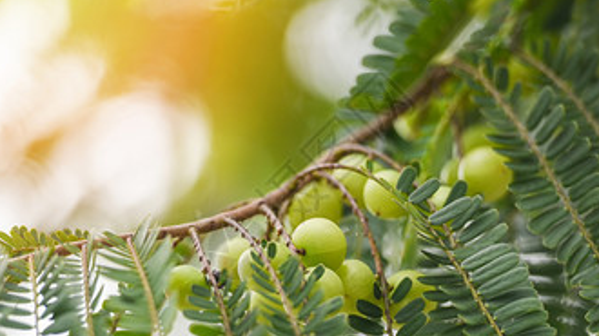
**Question:** In terms of depth, which comes first from the camera: the green fruit at pixel <485, 173> or the cluster of green fruit at pixel <333, 242>?
**Answer:** cluster of green fruit

**Question:** Need depth of the indian gooseberry at pixel <316, 204> from the camera. Report lengths in mm. Leave out the unit.
**Answer:** 470

**Question:** Depth to the spot at <579, 224>, please. Report lengths in mm. Leave out the unit.
**Answer:** 440

**Question:** distance camera the spot at <336, 246>
Report lengths in mm. Leave out the unit.
**Answer:** 427

